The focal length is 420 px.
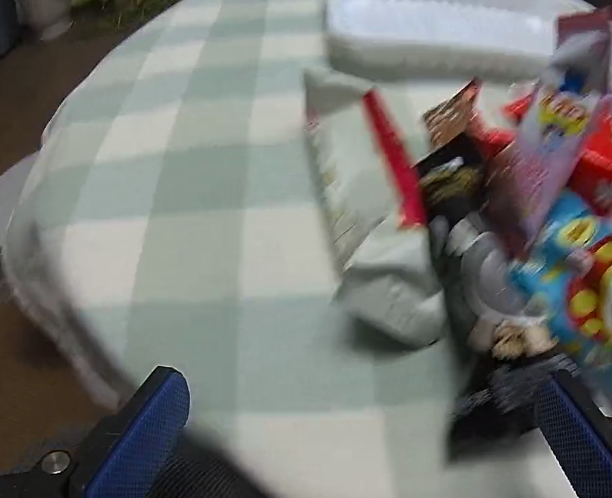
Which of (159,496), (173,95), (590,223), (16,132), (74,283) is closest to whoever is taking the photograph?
(159,496)

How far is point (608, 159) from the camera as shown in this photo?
17.0cm

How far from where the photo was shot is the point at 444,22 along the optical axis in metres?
0.38

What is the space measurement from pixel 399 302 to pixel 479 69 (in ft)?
0.83

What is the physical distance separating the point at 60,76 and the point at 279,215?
1.85 m

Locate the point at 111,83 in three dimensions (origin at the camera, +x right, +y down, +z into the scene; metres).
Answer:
(-0.182, -0.149, 0.335)

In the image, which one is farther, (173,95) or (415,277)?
(173,95)

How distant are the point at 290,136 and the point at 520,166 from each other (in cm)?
14.5

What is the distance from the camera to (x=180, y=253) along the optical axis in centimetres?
20.7

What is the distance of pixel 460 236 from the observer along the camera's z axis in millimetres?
159

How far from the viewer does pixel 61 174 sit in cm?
25.9

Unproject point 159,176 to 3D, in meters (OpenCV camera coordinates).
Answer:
(-0.091, -0.044, 0.245)

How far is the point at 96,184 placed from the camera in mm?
247

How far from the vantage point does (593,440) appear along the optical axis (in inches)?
2.61

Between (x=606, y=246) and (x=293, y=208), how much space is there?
0.506ft

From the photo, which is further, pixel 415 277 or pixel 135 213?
pixel 135 213

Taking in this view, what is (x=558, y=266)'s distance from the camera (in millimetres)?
157

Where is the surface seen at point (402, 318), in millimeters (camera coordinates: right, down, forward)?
(37, 27, 159)

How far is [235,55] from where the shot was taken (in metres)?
0.34

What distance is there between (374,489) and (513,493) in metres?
0.05

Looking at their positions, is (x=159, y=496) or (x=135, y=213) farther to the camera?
(x=135, y=213)

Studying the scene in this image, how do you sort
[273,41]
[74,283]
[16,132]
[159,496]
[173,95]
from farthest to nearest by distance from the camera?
1. [16,132]
2. [273,41]
3. [173,95]
4. [74,283]
5. [159,496]

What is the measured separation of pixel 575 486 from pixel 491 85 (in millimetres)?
311
